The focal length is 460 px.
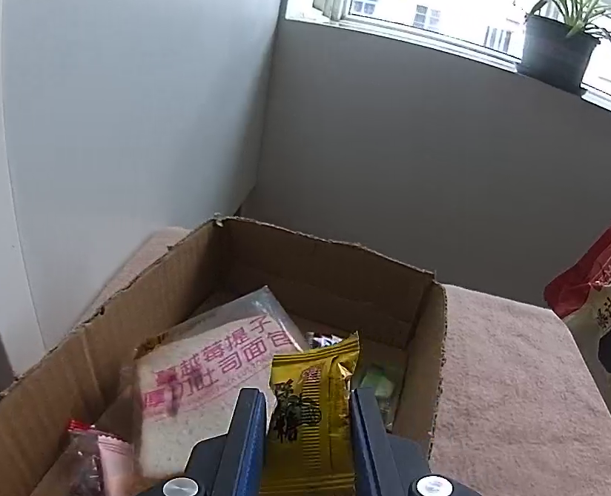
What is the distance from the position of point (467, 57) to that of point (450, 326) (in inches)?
21.60

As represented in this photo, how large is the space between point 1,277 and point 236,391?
14.2 cm

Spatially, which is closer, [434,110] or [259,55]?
[259,55]

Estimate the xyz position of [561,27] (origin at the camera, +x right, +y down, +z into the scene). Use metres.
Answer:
(0.439, -0.391, 0.633)

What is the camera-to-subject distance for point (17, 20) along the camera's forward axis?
17.4 cm

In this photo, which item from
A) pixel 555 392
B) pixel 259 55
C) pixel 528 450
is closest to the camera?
pixel 528 450

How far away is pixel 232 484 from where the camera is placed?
7.5cm

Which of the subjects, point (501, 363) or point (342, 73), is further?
point (342, 73)

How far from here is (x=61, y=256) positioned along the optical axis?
27.7 centimetres

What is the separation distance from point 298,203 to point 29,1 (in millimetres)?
702

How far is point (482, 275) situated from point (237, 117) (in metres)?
0.56

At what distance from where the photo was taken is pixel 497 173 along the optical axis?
0.78 m

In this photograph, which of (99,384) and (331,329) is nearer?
(99,384)

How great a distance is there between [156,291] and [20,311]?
0.09 meters

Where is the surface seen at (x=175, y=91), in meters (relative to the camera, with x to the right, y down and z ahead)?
(-0.123, -0.150, 0.405)

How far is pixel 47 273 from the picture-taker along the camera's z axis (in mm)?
260

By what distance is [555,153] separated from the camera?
0.74 m

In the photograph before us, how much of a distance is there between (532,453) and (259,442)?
0.770 ft

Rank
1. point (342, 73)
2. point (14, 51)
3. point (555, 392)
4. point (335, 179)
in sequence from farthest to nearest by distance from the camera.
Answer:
1. point (335, 179)
2. point (342, 73)
3. point (555, 392)
4. point (14, 51)

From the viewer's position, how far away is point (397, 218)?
84.6 centimetres

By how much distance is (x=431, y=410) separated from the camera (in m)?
0.20

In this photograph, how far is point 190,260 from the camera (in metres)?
0.30

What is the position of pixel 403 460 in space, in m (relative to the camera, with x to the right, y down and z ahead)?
(0.020, 0.044, 0.085)
